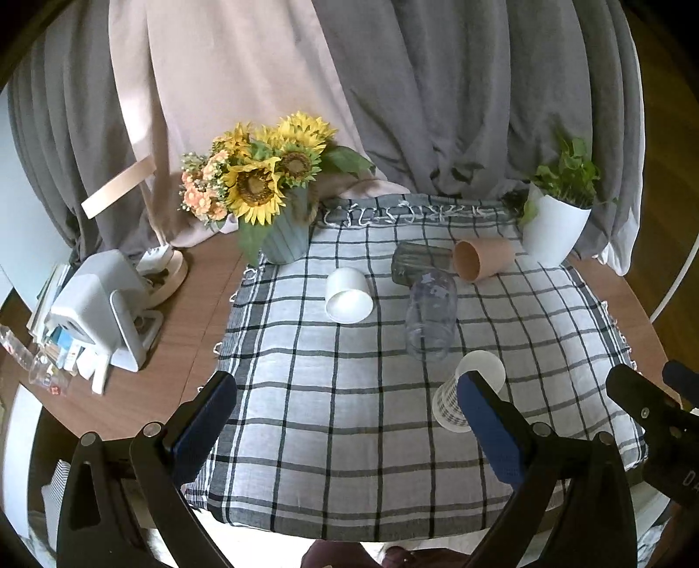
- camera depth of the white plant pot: 0.384 metres
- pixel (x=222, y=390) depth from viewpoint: 0.093 metres
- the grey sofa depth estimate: not in the image
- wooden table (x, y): (x=192, y=323)
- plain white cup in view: true
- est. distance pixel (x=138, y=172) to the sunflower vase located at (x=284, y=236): 0.315 metres
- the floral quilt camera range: not in frame
